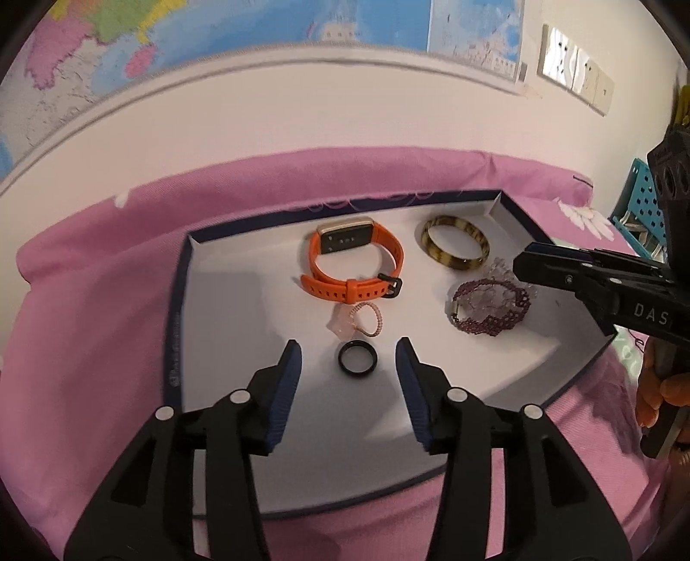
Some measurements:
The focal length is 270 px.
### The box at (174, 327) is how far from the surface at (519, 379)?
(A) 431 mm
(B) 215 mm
B

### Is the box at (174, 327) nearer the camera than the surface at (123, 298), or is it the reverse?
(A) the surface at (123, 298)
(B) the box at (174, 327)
B

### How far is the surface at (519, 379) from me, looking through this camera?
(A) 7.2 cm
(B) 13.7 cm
B

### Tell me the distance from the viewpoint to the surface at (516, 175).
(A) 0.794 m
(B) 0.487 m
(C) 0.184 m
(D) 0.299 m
D

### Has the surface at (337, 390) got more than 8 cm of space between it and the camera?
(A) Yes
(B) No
A

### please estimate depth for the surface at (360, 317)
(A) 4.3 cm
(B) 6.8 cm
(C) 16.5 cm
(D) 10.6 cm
C

